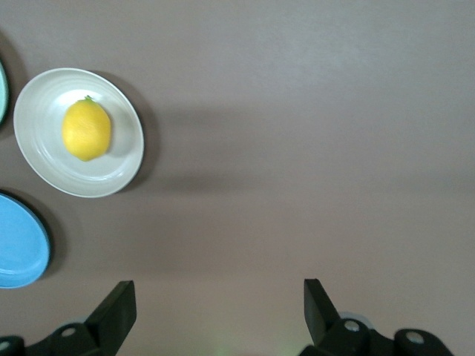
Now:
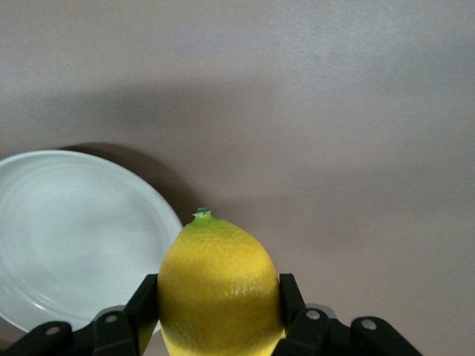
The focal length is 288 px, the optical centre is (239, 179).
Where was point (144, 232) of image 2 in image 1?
[118, 126]
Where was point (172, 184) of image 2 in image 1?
[137, 99]
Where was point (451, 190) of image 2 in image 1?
[298, 121]
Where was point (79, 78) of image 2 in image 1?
[92, 32]
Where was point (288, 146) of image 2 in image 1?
[203, 83]
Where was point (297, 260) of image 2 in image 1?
[208, 157]
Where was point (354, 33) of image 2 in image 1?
[239, 22]
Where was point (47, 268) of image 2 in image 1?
[61, 144]
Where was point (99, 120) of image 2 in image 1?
[100, 57]
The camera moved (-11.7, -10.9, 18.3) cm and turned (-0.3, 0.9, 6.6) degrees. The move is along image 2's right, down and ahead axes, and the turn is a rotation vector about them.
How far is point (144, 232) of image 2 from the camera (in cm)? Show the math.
In image 1: (118, 126)
Lens distortion: small
With the camera's turn undone = (118, 126) rotated by (0.3, -0.9, -6.6) degrees = (107, 139)
Shift in y = 139 - 232 = -93 px
Pixels from centre = 139 - 179 = -40 px
Depth = (focal length × move down - pixels from centre × move ahead) / shift = (288 × (-10.9) - (-40) × 18.3) / (-93) = (-3139.2 - (-732)) / (-93) = -2407.2 / (-93) = 25.9 cm
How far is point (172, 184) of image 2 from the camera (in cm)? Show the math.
In image 1: (137, 99)
Lens distortion: small
With the camera's turn undone = (137, 99) rotated by (0.3, -0.9, -6.6) degrees = (123, 110)
Shift in y = 110 - 184 = -74 px
Pixels from centre = 110 - 179 = -69 px
Depth = (focal length × move down - pixels from centre × move ahead) / shift = (288 × (-10.9) - (-69) × 18.3) / (-74) = (-3139.2 - (-1262.7)) / (-74) = -1876.5 / (-74) = 25.4 cm
